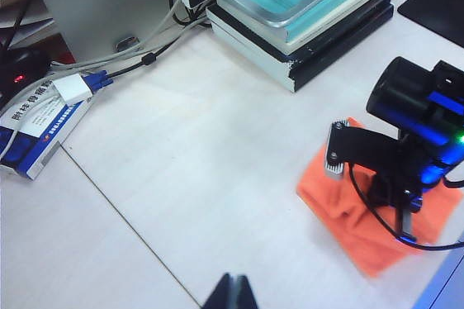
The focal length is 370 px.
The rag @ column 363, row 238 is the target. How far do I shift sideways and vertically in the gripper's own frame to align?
right: 12.5 cm, then down: 27.4 cm
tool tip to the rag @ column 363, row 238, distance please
41.8 cm
